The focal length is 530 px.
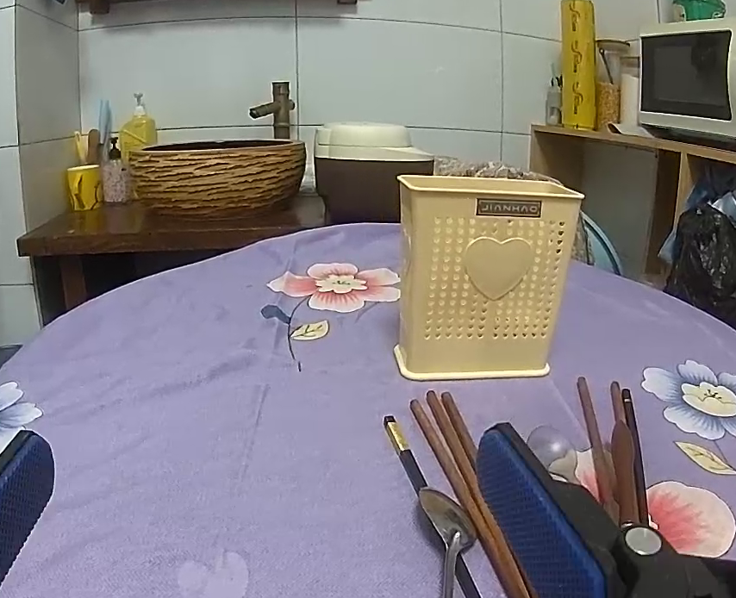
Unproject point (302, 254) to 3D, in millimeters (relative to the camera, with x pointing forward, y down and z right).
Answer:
(714, -60, -88)

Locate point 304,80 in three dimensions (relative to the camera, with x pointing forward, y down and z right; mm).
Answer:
(1300, -572, -151)

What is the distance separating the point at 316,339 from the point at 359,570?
270mm

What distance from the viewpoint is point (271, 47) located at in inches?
49.27

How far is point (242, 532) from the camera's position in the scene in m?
0.254

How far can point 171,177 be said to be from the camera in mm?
924

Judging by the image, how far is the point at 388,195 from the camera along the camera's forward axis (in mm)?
952

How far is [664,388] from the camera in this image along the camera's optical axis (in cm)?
41.2

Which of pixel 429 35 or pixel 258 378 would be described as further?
pixel 429 35

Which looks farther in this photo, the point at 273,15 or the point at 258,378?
the point at 273,15

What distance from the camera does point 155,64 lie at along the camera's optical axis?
1.197 metres

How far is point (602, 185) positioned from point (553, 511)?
5.090 feet

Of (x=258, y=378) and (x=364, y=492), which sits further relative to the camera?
(x=258, y=378)

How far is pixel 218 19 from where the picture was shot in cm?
119.6

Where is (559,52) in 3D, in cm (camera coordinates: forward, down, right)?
(141.0, -72.5, 61.2)

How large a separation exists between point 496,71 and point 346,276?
1.045m

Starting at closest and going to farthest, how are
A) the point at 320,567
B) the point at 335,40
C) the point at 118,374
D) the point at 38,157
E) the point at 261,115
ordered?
the point at 320,567 < the point at 118,374 < the point at 38,157 < the point at 261,115 < the point at 335,40

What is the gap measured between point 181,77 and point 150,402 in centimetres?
113.0

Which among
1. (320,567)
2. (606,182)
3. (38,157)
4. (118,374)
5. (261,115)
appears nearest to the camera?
(320,567)

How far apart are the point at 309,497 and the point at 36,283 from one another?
933 millimetres

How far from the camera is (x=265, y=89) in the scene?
50.60 inches

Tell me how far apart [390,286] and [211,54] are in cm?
95.4

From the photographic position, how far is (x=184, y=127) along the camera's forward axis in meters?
1.271
